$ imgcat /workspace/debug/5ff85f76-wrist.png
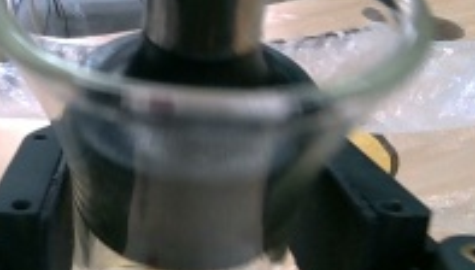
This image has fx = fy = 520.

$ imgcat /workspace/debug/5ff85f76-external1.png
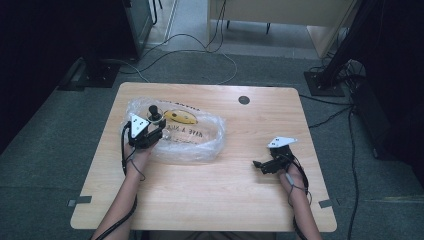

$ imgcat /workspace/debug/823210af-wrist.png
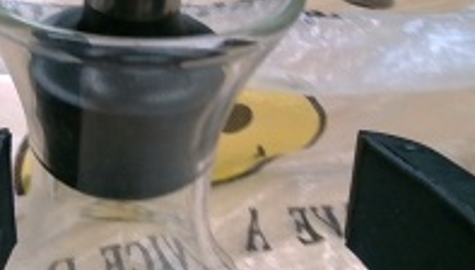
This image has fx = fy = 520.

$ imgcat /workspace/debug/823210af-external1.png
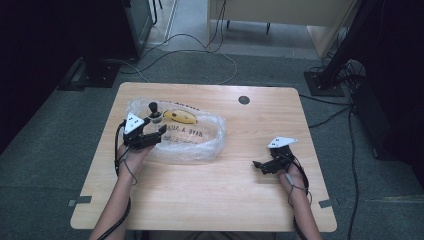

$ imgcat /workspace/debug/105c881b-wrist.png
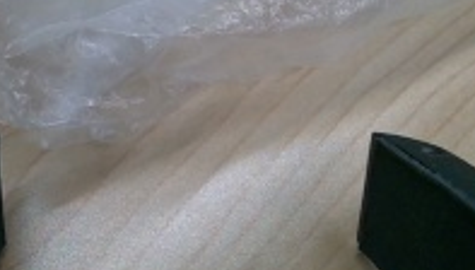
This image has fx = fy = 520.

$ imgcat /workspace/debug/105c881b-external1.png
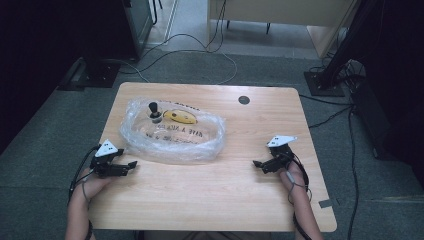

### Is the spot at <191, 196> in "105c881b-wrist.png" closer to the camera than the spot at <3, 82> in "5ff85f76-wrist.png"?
yes

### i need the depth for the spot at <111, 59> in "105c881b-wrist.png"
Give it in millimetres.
95 millimeters

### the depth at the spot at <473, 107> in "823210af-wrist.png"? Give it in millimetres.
273 millimeters

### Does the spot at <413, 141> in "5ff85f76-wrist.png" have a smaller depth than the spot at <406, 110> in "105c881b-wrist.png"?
no

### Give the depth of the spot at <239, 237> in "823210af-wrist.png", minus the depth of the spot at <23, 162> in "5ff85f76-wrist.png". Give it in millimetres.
140 millimeters

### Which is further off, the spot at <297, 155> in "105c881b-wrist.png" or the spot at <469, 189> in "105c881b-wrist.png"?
the spot at <297, 155> in "105c881b-wrist.png"

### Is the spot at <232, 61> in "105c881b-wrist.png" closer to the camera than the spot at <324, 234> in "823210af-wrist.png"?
yes

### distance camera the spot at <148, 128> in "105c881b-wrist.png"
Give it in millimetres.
118 millimeters

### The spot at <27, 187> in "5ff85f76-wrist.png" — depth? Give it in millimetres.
76 millimeters

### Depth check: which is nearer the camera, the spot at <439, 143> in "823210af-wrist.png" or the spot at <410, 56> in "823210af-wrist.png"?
the spot at <410, 56> in "823210af-wrist.png"

